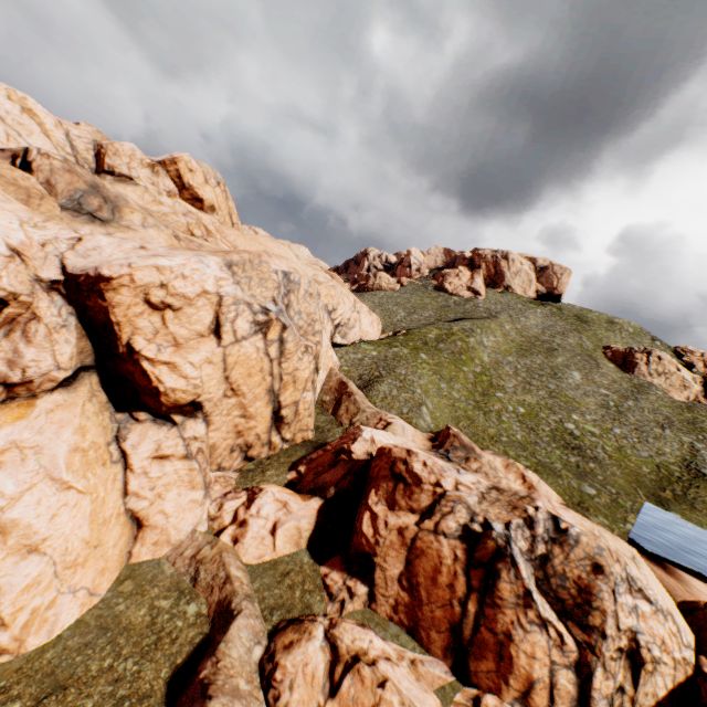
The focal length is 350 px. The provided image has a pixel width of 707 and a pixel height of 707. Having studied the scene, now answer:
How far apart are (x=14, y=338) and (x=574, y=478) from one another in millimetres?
43544

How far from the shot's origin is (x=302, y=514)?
22297 mm

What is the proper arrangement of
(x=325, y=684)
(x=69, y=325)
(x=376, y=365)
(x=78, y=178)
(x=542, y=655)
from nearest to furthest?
(x=325, y=684) < (x=542, y=655) < (x=69, y=325) < (x=78, y=178) < (x=376, y=365)

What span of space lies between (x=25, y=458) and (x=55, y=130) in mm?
34868

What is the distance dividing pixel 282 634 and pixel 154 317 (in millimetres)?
17197

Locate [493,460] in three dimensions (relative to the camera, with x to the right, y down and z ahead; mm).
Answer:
(12459, 9504, 31516)

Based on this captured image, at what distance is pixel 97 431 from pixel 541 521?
951 inches

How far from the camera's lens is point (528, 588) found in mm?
16297

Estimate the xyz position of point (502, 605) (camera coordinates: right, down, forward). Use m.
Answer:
(6.76, 11.48, 16.08)

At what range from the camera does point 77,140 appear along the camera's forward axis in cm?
3584

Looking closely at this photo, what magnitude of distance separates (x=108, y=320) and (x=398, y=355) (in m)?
35.0

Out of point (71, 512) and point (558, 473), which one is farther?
point (558, 473)

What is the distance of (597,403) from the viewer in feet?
168

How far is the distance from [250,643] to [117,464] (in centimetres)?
1147

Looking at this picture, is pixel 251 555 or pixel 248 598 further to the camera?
pixel 251 555

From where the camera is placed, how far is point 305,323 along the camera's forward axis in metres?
30.2

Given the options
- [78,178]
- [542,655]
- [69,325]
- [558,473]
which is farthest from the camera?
[558,473]

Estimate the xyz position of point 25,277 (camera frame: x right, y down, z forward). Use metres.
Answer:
(-16.61, -3.84, 17.92)

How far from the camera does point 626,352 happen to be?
66.9m

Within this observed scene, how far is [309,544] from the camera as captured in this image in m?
21.1

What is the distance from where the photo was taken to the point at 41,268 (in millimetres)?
19203

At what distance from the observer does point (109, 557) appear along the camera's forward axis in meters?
16.9

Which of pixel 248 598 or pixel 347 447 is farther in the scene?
pixel 347 447
